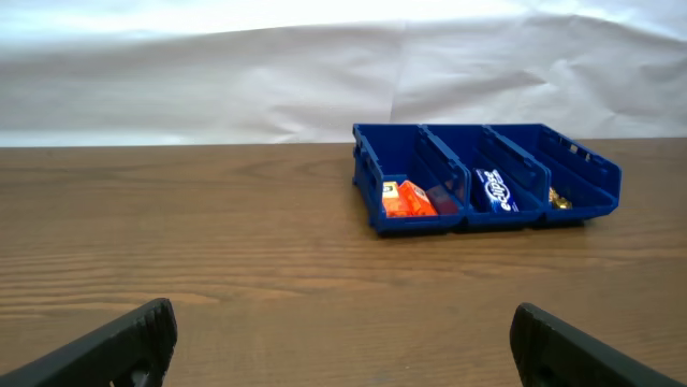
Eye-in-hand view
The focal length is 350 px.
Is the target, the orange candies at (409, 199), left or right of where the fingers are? Right.
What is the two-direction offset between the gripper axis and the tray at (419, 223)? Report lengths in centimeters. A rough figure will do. Right 8 centimeters and down 13 centimeters.
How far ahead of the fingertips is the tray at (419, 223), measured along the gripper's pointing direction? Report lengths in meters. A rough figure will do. 0.27 meters.
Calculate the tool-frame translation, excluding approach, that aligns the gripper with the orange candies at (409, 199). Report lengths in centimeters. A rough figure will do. Right 7 centimeters and down 12 centimeters.
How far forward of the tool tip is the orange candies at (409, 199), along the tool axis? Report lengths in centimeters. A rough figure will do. 30 centimeters.
